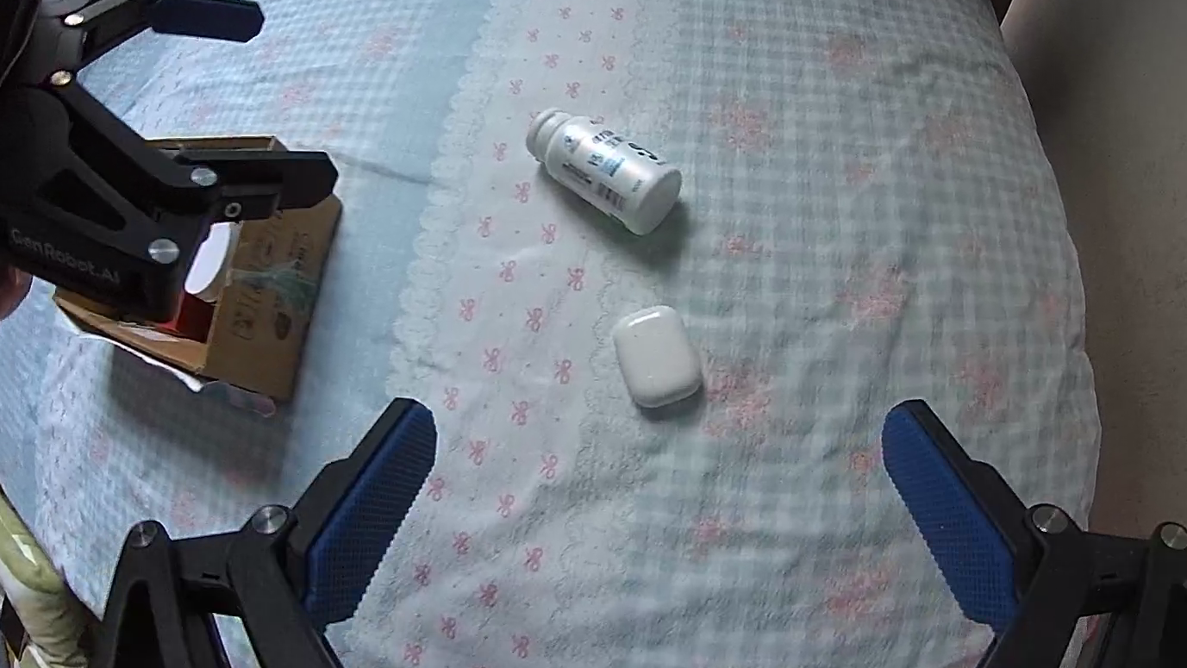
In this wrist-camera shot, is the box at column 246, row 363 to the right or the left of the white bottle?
Left

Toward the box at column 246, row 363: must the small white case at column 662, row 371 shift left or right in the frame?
Left

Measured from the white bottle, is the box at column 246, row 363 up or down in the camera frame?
Down

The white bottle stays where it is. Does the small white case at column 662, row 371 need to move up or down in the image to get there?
Up

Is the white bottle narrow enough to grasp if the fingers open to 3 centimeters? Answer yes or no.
No

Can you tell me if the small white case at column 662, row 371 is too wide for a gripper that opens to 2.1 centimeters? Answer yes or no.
Yes

